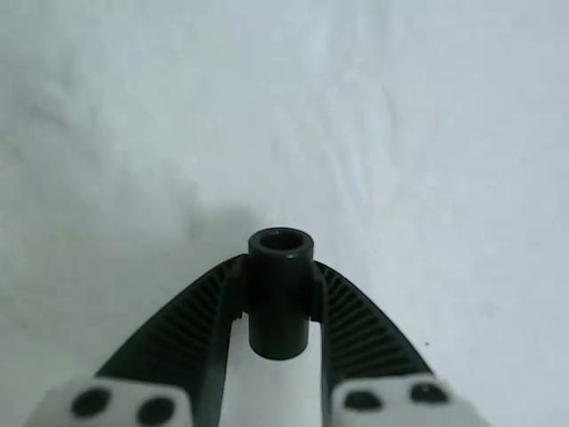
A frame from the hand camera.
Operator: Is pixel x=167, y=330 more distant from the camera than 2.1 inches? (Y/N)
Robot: Y
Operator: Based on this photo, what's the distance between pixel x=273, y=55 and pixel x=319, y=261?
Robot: 2.9 inches
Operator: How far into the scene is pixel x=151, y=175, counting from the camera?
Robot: 5.4 inches
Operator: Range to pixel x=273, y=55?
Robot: 5.6 inches
